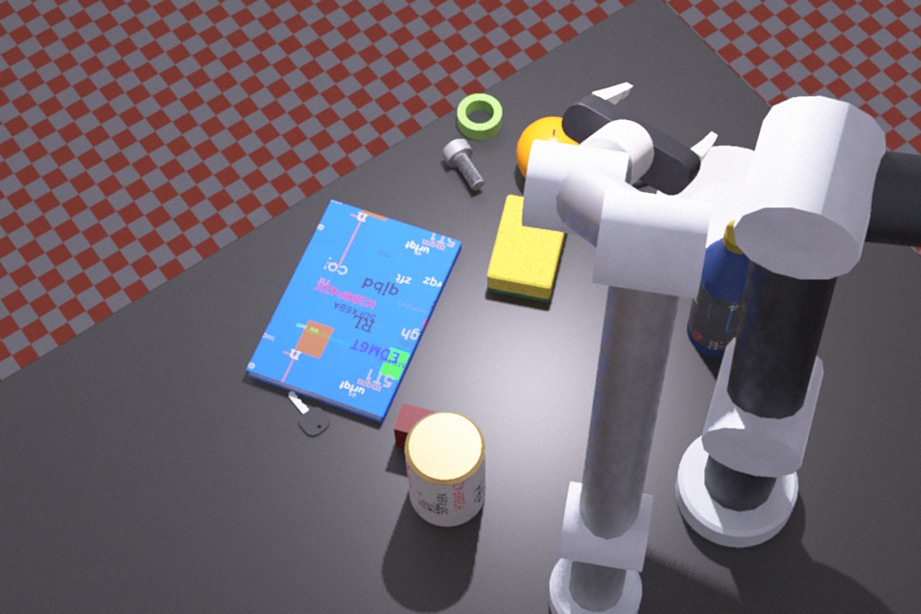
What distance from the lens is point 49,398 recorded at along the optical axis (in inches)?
66.46

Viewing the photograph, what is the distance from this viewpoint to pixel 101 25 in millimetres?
2915

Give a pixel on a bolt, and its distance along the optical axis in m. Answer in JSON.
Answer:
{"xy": [461, 160], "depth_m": 1.795}

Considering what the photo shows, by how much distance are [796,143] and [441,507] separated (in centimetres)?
58.2

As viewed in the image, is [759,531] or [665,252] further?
[759,531]

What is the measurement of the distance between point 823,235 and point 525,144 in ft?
2.201

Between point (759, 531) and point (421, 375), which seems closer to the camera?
point (759, 531)

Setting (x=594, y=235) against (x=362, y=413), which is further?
(x=362, y=413)

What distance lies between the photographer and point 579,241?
176.8 centimetres

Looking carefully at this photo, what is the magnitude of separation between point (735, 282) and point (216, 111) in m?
1.446

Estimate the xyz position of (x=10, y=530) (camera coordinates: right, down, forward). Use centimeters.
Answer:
(-43.5, 21.6, 162.0)

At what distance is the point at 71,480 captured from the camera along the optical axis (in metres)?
1.645

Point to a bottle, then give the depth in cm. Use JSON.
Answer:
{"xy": [719, 295], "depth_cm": 159.7}

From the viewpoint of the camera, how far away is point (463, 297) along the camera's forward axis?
1.737 metres

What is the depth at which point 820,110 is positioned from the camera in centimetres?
114.3

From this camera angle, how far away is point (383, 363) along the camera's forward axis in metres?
1.686

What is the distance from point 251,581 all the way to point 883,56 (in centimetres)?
170.9

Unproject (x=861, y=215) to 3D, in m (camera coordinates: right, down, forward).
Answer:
(0.269, -0.061, 1.125)

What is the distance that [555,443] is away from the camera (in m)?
1.656
